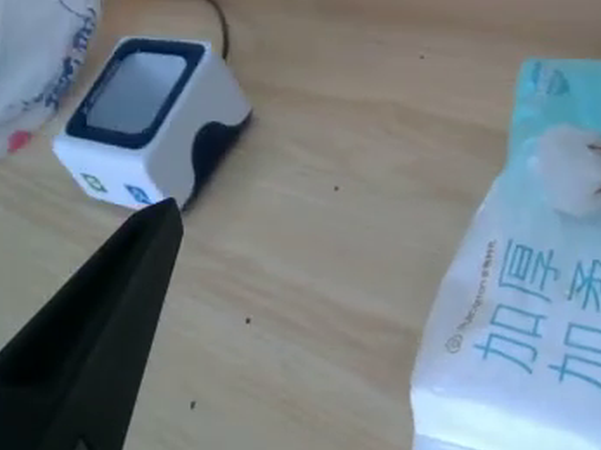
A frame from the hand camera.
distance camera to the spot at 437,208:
12.8 inches
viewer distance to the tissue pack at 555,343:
8.2 inches
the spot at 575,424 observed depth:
7.6 inches
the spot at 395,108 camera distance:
15.0 inches
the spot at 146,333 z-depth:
4.2 inches
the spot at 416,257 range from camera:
12.4 inches
